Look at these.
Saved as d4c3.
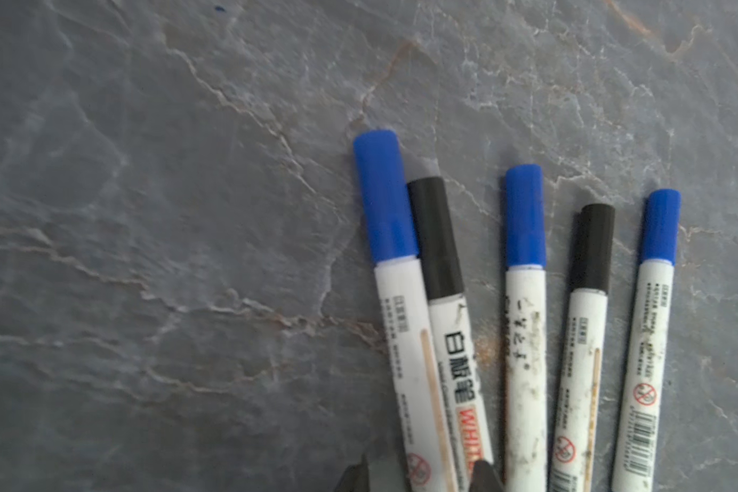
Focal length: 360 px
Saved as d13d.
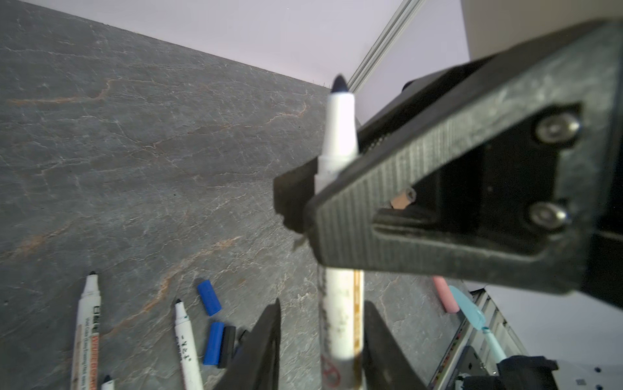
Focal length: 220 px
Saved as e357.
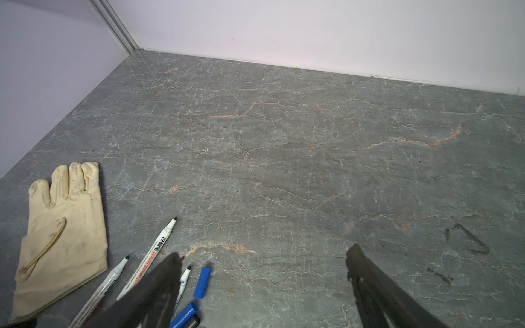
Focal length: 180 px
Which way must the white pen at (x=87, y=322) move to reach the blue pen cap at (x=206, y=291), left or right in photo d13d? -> right
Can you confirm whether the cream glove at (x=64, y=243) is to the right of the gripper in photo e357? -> no
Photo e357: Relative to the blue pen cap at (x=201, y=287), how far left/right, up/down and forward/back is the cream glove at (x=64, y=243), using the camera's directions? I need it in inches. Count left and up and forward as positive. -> 9.9, 1.2, 2.3
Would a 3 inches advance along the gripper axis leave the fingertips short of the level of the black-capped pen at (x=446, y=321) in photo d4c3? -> no
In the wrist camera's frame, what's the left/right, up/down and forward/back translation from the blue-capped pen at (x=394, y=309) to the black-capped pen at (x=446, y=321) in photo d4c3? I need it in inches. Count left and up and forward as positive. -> -0.6, -0.2, 0.3
